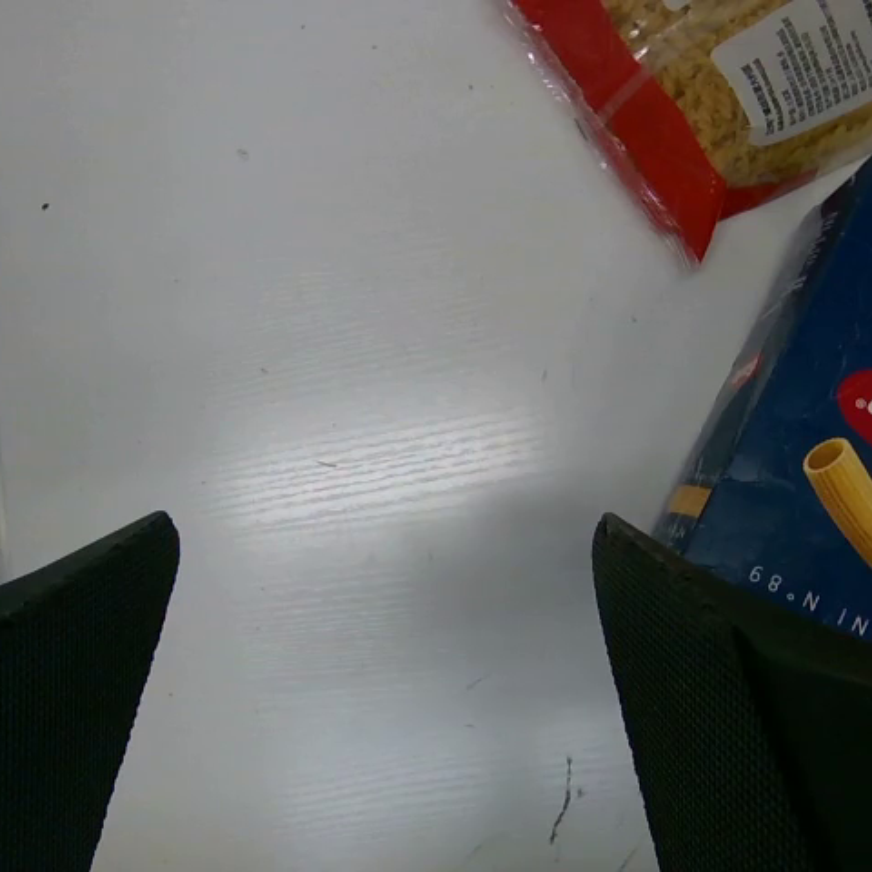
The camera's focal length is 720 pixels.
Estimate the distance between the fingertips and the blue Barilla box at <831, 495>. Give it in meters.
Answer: About 0.198 m
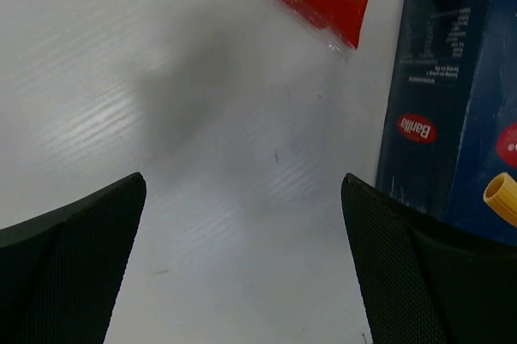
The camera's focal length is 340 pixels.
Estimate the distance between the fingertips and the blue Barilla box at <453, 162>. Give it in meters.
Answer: About 0.116 m
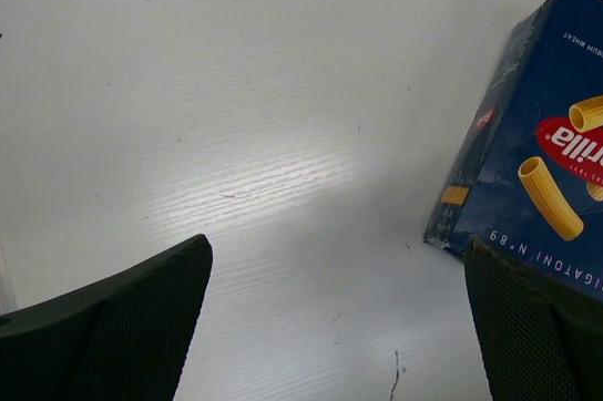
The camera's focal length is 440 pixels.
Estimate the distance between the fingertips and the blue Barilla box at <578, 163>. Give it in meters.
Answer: About 0.209 m
